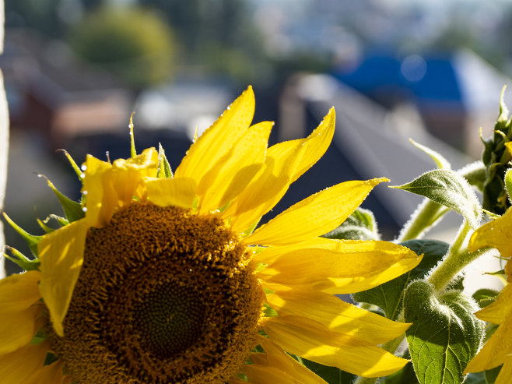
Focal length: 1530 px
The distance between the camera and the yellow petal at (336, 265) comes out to 68 centimeters.
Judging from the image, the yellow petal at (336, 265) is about 7 centimeters long.
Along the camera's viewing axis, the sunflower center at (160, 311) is 67 centimeters out.
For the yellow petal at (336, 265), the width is 2 centimeters.
